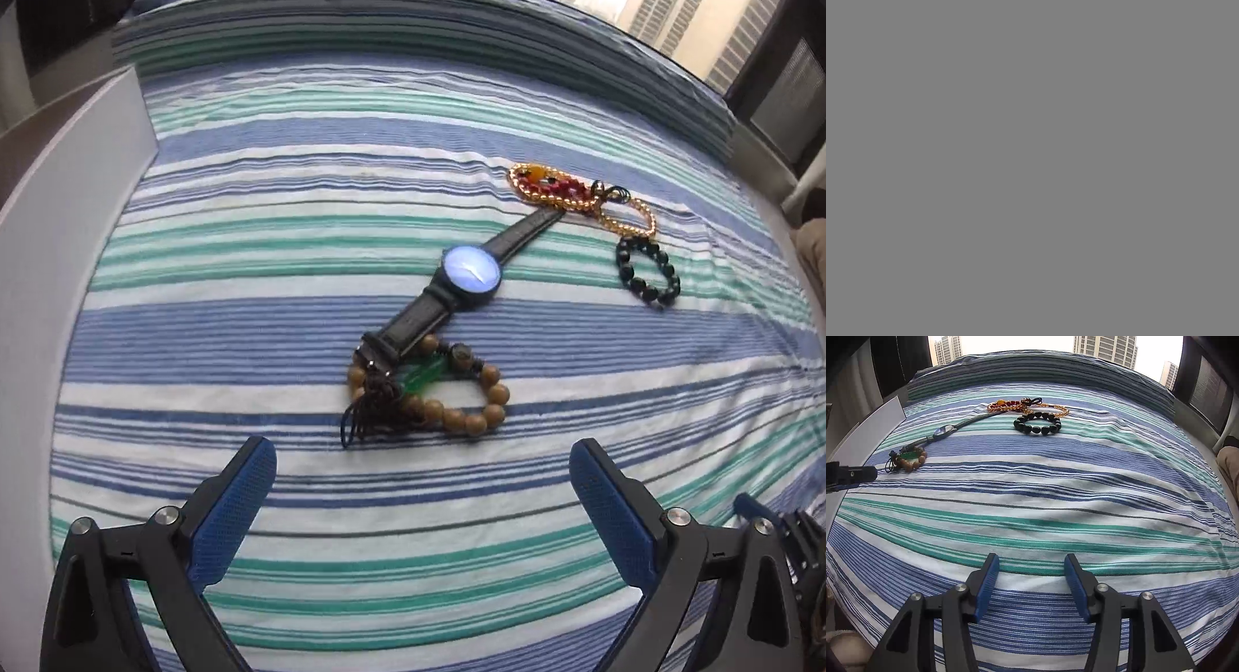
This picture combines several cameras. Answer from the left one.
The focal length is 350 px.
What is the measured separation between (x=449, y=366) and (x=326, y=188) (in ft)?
0.51

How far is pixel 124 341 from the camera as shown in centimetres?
16.1

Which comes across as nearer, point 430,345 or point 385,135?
point 430,345

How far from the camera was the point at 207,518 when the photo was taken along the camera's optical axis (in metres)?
0.06

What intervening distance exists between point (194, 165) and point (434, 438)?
0.28 meters

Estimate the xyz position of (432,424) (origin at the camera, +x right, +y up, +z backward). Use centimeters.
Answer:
(1.0, -4.4, -17.1)

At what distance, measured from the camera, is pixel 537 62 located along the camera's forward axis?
1.312 feet

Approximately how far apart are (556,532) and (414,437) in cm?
9.3

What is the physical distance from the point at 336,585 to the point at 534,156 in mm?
366

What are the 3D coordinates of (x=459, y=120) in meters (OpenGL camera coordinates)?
(0.047, 0.217, -0.306)

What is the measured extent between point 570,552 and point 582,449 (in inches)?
4.00

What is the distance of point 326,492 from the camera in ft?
0.49

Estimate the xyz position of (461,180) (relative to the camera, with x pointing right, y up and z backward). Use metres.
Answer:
(0.038, 0.123, -0.258)

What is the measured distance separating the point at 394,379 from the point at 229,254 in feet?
0.44

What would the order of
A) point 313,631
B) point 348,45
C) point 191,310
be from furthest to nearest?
1. point 348,45
2. point 191,310
3. point 313,631

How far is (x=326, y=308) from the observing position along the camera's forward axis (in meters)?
0.19

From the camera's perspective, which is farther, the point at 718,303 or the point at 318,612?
the point at 718,303

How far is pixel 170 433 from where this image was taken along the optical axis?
146 millimetres

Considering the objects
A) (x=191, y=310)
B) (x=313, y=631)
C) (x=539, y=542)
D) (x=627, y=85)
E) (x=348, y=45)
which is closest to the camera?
(x=313, y=631)

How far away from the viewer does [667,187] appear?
0.33 m

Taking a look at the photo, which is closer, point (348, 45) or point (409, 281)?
point (409, 281)

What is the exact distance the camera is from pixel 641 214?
292mm

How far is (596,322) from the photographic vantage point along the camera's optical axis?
217mm
